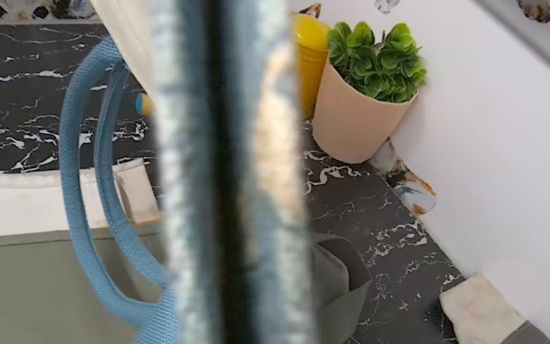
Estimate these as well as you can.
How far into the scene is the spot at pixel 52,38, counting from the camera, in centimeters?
71.4 cm, roughly.
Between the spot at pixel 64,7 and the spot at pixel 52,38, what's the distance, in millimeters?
roughly 122 mm
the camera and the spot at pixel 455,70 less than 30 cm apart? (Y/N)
N
